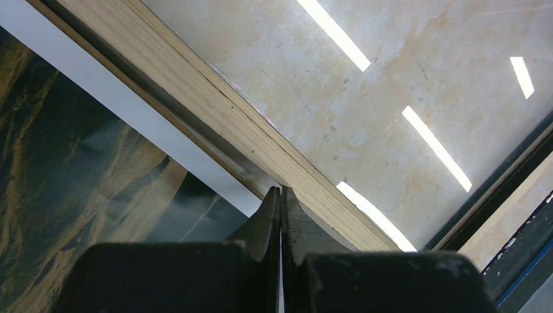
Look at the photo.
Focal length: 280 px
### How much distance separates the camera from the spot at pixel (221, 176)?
5.7 inches.

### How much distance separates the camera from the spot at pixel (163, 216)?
5.8 inches.

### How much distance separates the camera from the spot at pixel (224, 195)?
5.9 inches.

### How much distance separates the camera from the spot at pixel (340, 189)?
7.4 inches.

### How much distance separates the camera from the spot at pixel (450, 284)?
1.2 inches.

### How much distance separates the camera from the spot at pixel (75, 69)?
4.3 inches.

